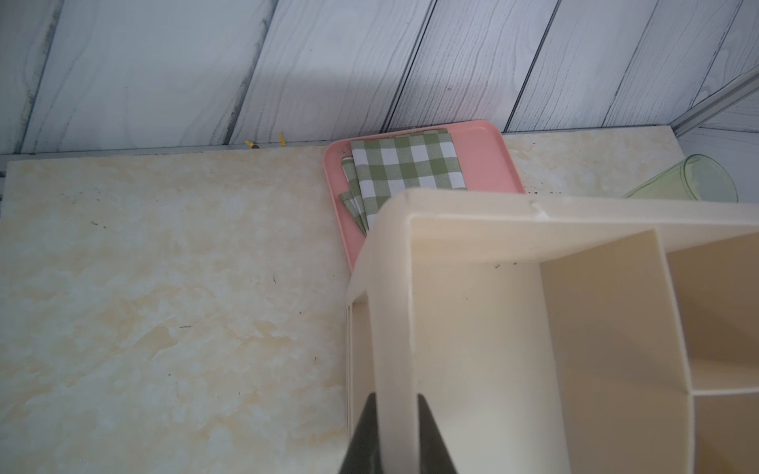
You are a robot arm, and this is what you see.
What lateral offset separates the pink tray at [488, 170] from the gripper's fingertips in cm?
=> The left/right gap between the gripper fingers and the pink tray measures 16.6 centimetres to the right.
how much further forward from fingertips to the pink tray
(Unit: cm)
=> The axial distance from the jaws to the pink tray is 38.0 centimetres.
